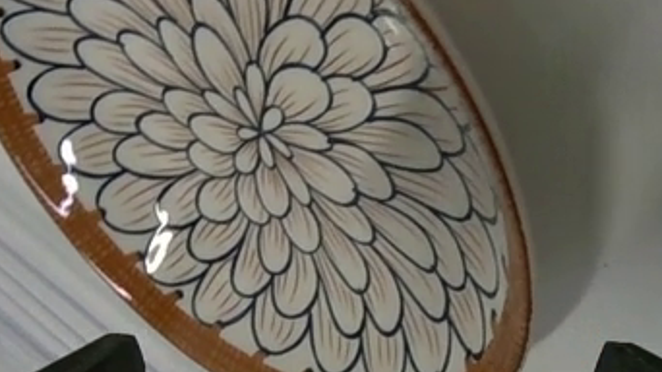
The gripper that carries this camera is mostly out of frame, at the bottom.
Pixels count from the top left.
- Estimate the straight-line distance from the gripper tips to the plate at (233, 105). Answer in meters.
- It's 0.12 m.
